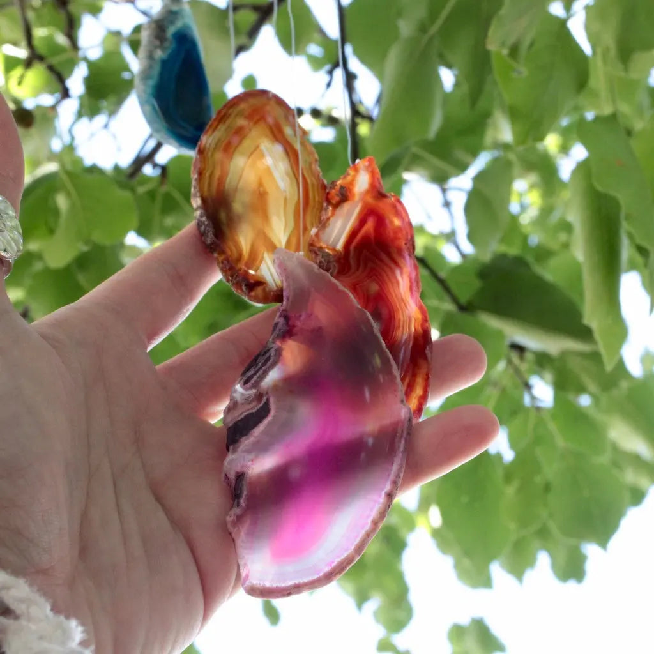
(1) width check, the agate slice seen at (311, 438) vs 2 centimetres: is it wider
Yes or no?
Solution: yes
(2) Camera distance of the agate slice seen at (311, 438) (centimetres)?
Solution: 26.4 centimetres
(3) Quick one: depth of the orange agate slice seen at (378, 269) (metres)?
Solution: 0.291 metres
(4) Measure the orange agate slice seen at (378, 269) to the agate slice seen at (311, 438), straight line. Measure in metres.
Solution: 0.054 metres
